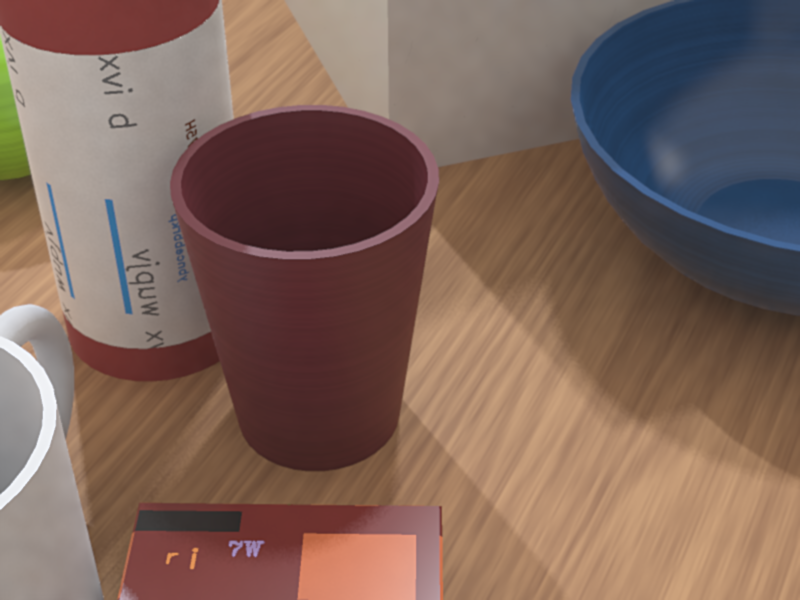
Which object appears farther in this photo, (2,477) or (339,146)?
(339,146)

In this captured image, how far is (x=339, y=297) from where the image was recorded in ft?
1.143

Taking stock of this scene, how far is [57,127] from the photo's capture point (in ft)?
1.227

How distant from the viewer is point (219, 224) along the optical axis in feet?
1.286

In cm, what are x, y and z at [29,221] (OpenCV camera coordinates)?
(-14.2, -3.0, 50.3)

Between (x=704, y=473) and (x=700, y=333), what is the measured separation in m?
0.065

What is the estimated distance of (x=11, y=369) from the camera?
1.074ft

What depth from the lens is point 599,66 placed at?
1.598ft

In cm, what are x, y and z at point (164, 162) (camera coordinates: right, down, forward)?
(-6.9, -4.0, 38.3)

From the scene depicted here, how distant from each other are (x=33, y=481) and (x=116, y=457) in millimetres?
117

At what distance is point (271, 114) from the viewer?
1.275ft

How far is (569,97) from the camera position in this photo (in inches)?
20.88

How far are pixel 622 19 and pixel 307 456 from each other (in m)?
0.228

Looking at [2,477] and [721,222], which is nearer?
[2,477]

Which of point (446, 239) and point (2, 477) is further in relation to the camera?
point (446, 239)

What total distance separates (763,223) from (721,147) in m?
0.044

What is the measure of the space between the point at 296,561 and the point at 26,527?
0.078 metres

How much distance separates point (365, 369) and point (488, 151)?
18.3 cm

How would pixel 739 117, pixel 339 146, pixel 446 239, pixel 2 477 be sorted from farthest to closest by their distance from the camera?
pixel 739 117
pixel 446 239
pixel 339 146
pixel 2 477

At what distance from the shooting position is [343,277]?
0.343m

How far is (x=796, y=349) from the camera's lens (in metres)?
0.446

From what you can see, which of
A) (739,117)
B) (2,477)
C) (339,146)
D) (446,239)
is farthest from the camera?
(739,117)

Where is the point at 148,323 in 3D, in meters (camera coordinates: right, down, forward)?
(-0.080, 0.007, 0.418)
